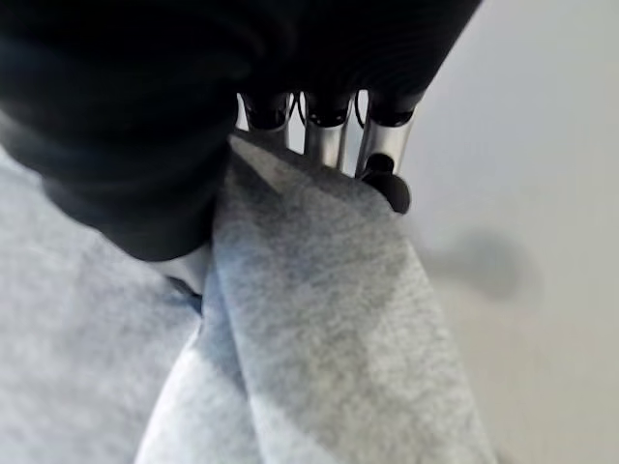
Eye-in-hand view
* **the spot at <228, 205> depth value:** 99 millimetres.
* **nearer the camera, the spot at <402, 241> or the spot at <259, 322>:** The spot at <259, 322>.
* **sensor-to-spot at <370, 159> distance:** 124 millimetres.
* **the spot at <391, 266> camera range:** 100 millimetres.
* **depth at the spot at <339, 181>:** 111 millimetres.
